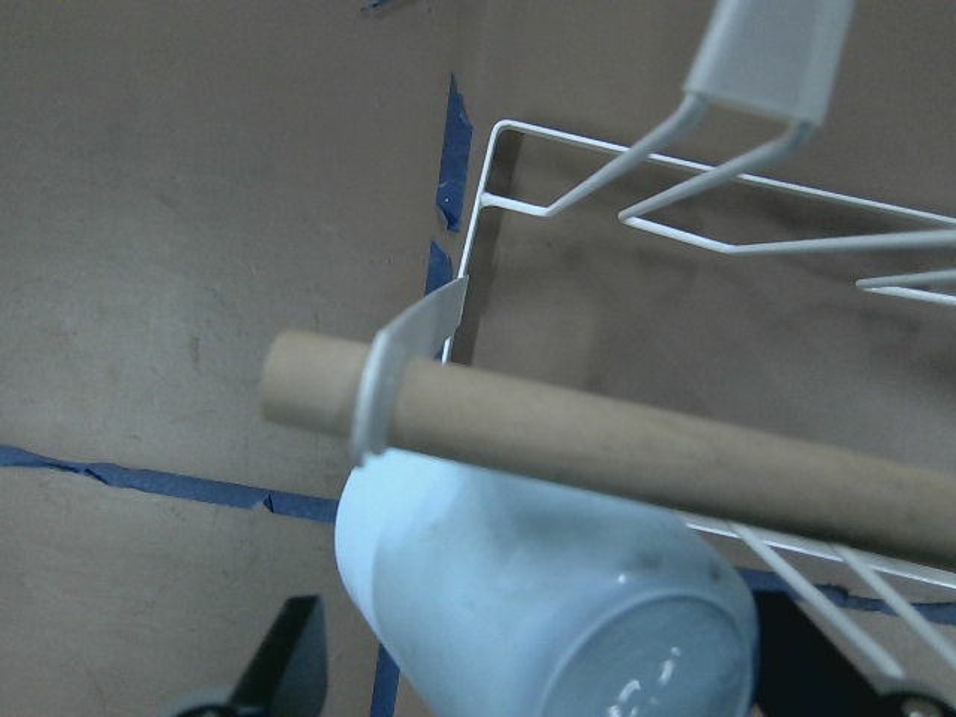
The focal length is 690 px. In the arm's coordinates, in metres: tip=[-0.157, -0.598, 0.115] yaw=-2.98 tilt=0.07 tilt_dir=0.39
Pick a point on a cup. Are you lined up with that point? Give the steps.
Cup: pixel (523, 598)
Going straight down, the gripper lands at: (532, 474)
Offset right in the picture ≈ -0.002 m
Offset up in the picture ≈ 0.020 m (as if seen from straight overhead; perspective puts the point's pixel below the landing spot)
Picture right, in the arm's axes = (cos(yaw), sin(yaw)) = (cos(-2.98), sin(-2.98)) = (-0.987, -0.161)
Picture up, in the arm's axes = (-sin(yaw), cos(yaw)) = (0.161, -0.987)
Move = offset right · picture right + offset up · picture up = -0.002 · (-0.987, -0.161) + 0.020 · (0.161, -0.987) = (0.005, -0.019) m
New position = tip + move = (-0.157, -0.598) + (0.005, -0.019) = (-0.152, -0.617) m
Length of the move = √(0.005² + (-0.019)²) = 0.01965 m
Lined up (within 0.02 m)? 0.01965 < 0.02, so yes
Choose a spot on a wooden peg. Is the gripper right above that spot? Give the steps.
Wooden peg: pixel (672, 448)
Going straight down, the gripper lands at: (532, 474)
Offset right in the picture ≈ 0.018 m
Offset up in the picture ≈ 0.055 m
Picture right, in the arm's axes = (cos(yaw), sin(yaw)) = (cos(-2.98), sin(-2.98)) = (-0.987, -0.161)
Picture up, in the arm's axes = (-sin(yaw), cos(yaw)) = (0.161, -0.987)
Move = offset right · picture right + offset up · picture up = 0.018 · (-0.987, -0.161) + 0.055 · (0.161, -0.987) = (-0.009, -0.057) m
New position = tip + move = (-0.157, -0.598) + (-0.009, -0.057) = (-0.166, -0.655) m
Length of the move = √((-0.009)² + (-0.057)²) = 0.058 m
Lined up (within 0.02 m)? 0.058 ≥ 0.02, so no
